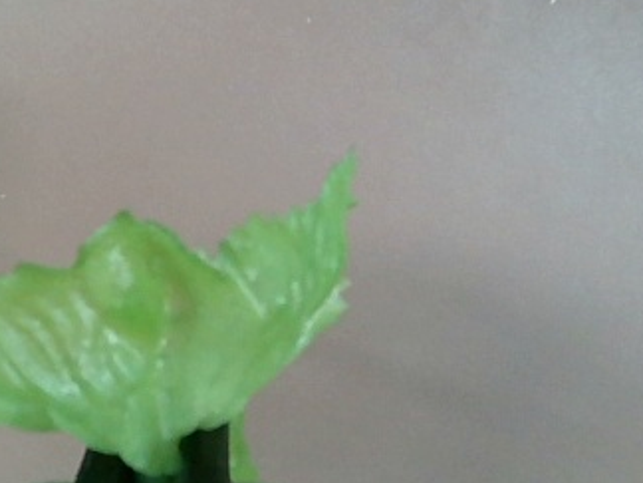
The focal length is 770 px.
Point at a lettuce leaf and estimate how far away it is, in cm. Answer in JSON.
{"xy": [124, 340], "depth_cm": 14.8}
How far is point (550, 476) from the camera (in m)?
0.437
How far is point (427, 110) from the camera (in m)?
0.395
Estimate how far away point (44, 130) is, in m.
0.390
